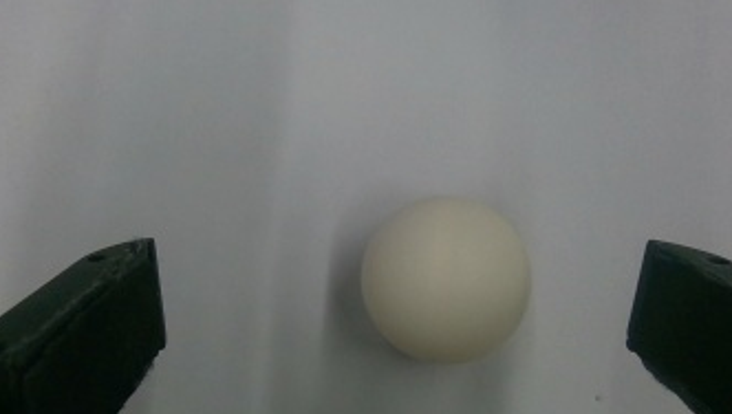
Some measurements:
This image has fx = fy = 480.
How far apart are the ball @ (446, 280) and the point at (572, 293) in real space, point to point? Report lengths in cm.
They're about 5.7 cm apart.
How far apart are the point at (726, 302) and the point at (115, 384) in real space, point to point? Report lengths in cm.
They're about 9.0 cm apart.
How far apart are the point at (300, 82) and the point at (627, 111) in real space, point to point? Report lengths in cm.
They're about 10.0 cm apart.
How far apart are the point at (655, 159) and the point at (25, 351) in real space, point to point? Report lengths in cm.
They're about 15.9 cm apart.
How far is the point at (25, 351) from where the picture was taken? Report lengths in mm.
Approximately 54 mm.
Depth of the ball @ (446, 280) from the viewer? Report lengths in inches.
Estimated at 4.0 in.
